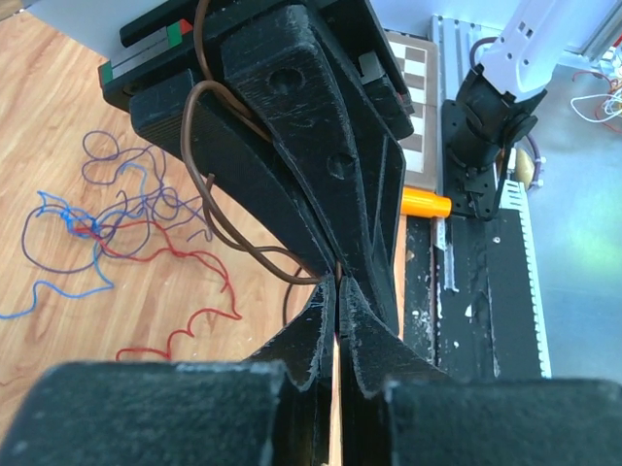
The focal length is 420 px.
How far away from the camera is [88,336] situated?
1.370 ft

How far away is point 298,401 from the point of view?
43mm

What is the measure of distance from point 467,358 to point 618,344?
19.4 centimetres

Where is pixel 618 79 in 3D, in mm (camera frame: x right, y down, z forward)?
(507, -254, 654)

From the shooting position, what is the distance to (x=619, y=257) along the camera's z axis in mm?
524

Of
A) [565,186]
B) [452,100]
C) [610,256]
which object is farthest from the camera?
[452,100]

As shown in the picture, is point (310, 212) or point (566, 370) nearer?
point (310, 212)

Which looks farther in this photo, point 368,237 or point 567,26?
point 567,26

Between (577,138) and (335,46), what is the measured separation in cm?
65.8

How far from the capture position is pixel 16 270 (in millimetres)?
441

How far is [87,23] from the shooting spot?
0.346ft

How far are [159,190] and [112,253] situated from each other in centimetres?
9.0

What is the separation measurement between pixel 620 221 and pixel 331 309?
61.6 centimetres

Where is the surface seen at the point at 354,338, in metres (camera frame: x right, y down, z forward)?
(0.010, 0.023, 0.091)

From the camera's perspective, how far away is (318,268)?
14.8cm

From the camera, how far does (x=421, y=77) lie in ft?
2.01

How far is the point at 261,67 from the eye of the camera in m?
0.10

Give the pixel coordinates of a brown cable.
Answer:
(246,246)

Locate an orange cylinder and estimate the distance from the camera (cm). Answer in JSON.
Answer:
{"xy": [425, 203], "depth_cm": 50.2}
